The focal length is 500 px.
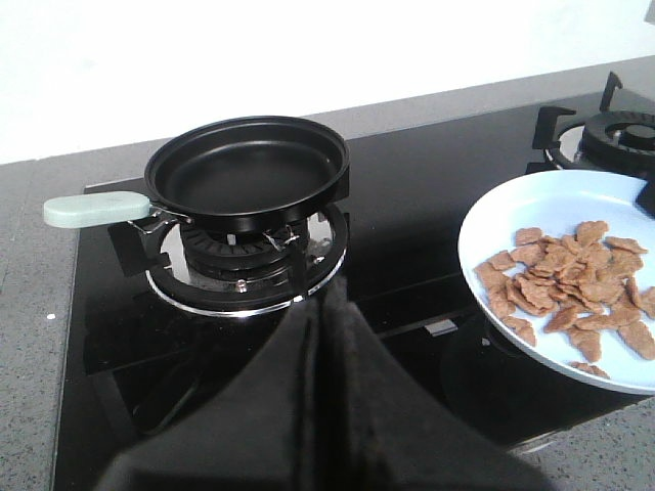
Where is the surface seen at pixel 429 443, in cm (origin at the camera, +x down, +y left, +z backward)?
(2.8, -1.3, -6.3)

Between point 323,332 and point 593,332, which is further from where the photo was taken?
point 593,332

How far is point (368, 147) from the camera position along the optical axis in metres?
0.612

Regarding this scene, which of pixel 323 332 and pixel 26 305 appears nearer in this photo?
pixel 323 332

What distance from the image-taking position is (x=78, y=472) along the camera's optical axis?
29.3cm

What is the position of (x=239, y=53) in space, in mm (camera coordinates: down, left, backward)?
(-211, 110, -627)

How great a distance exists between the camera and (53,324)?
394 millimetres

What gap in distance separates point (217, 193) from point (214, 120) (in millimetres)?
275

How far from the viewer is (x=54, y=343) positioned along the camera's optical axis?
1.245 ft

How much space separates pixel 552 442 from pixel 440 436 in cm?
28.3

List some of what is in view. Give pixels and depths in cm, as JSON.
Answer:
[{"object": "pale-green handle", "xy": [87, 211], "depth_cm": 31.0}, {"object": "plate", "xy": [512, 211], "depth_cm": 37.8}, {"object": "black frying pan", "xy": [247, 170], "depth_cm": 45.3}]

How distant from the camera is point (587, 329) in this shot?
30.2 centimetres

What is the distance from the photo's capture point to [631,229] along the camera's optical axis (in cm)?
36.2

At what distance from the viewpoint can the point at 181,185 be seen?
16.85 inches

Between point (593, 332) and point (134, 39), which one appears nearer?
point (593, 332)

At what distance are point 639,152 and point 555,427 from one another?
32.5 centimetres

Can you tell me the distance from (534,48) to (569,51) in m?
0.069

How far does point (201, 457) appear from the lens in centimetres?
5.7
